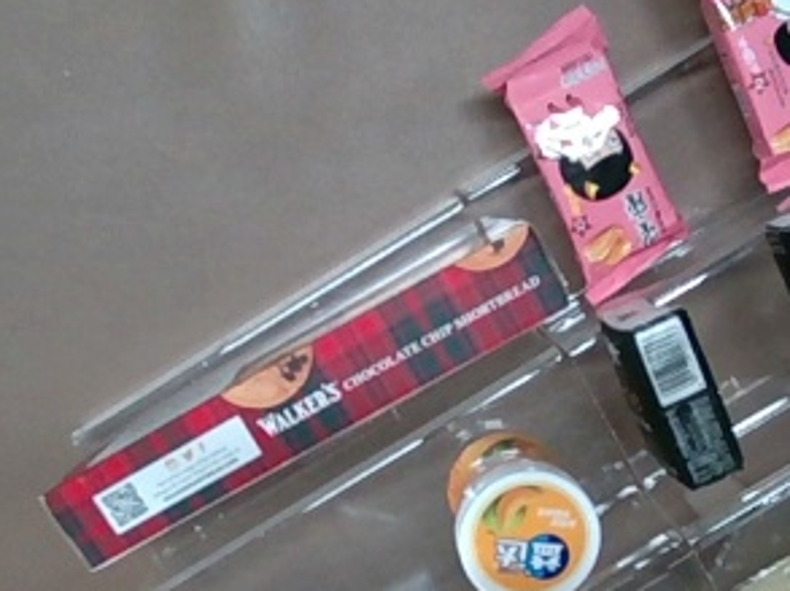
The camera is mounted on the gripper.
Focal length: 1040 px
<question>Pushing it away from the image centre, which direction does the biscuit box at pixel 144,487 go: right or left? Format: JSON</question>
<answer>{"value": "left"}</answer>
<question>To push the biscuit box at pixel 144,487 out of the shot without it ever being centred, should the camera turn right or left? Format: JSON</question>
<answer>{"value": "right"}</answer>
